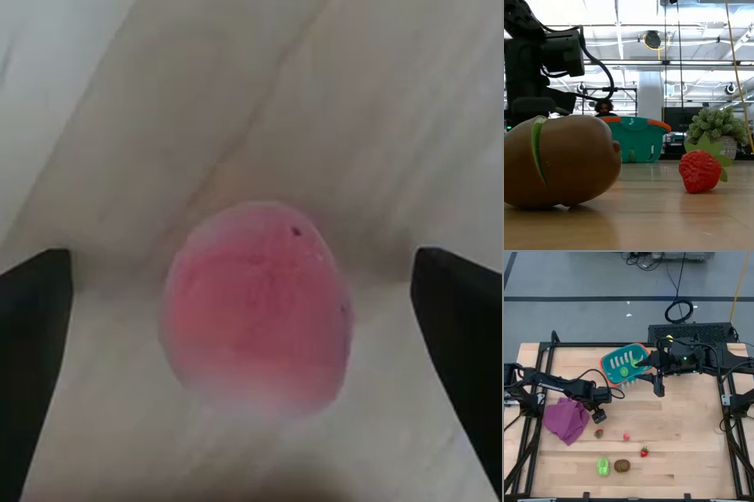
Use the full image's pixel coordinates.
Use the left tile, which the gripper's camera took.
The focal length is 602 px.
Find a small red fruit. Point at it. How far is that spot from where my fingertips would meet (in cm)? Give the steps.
Where the fingertips would meet: at (247, 281), depth: about 11.0 cm
Small red fruit: at (256, 306), depth: about 8.8 cm
Forward = object depth - fingertip depth = 8.8 - 11.0 = -2.2 cm
Right of the fingertips: about -0.1 cm
Down from the fingertips: about 0.0 cm
Distance = sqrt(forward^2 + right^2 + down^2) = sqrt((-2.2)^2 + (-0.1)^2 + 0.0^2) = 2.2 cm
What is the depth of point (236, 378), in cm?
8.7
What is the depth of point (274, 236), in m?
0.10
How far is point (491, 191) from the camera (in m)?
0.11
